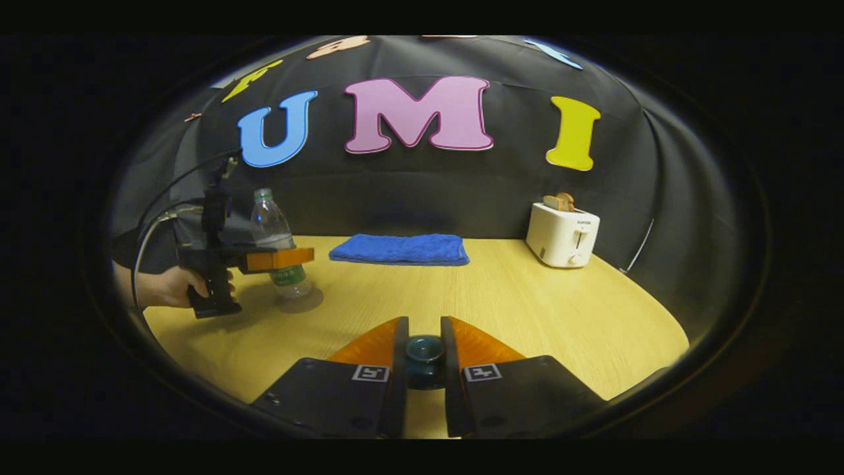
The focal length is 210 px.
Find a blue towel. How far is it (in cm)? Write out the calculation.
Location: (432, 249)
Edge pixels: (334, 249), (464, 250)
Size in the image = √((464 - 334)² + (250 - 249)²) = 130 px
Physical size ≈ 36.5 cm
Distance = focal length × physical size / size in the image = 210 × 36.5 / 130 = 59.0 cm
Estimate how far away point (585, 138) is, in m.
0.434
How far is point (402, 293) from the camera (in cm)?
40.0
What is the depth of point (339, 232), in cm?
67.8
